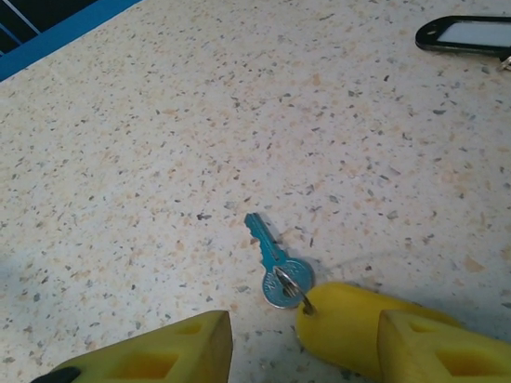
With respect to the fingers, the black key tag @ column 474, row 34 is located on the right.
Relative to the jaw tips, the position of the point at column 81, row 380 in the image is lower.
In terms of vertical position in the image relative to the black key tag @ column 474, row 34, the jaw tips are further down.
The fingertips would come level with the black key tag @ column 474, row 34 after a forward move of 9.4 centimetres.
